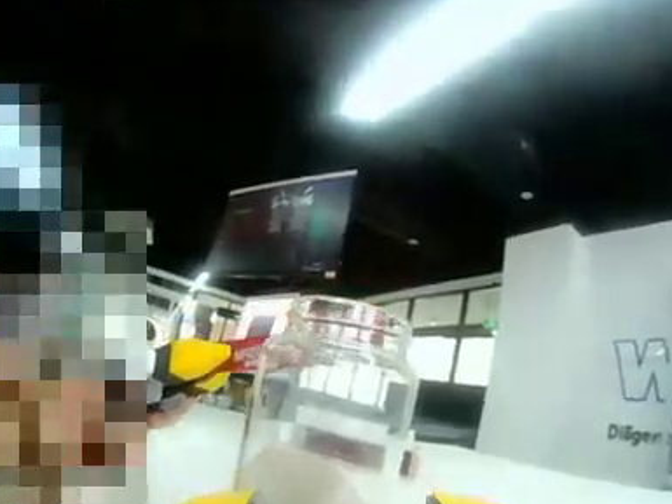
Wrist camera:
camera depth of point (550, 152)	2.24 metres
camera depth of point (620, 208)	2.36 metres
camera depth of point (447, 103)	2.24 metres
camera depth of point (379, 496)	0.12 metres
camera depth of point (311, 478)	0.11 metres
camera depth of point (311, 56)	2.14 metres
